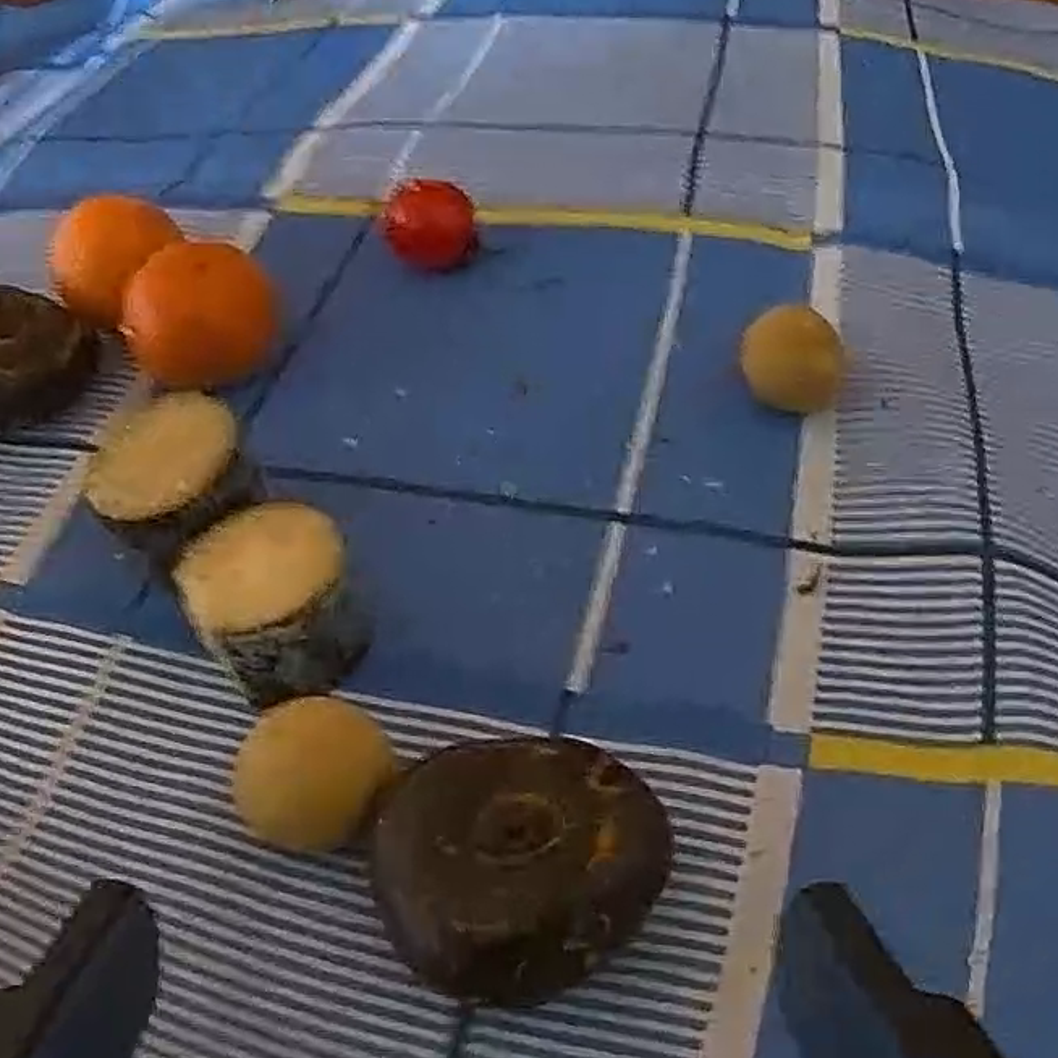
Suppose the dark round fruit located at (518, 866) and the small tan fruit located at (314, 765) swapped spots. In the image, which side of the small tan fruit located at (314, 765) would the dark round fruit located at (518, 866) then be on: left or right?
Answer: left
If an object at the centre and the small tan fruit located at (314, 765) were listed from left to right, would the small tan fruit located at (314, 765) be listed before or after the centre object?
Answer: before
